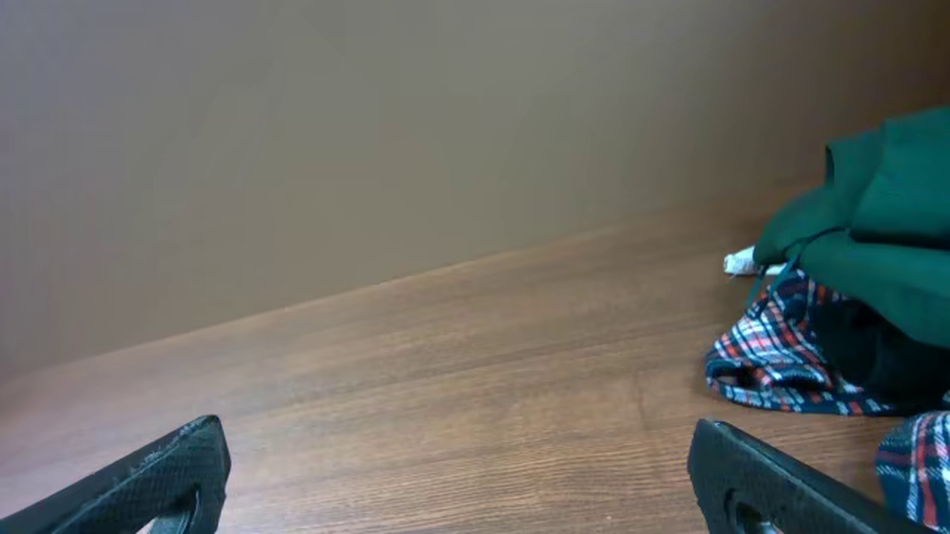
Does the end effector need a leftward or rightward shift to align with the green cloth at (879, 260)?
right
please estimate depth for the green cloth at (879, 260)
26.6cm
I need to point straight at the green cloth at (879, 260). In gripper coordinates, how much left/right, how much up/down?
right 22.7cm, then down 3.7cm
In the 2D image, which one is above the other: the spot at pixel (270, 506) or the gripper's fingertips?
the gripper's fingertips
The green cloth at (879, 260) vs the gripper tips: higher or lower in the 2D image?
higher
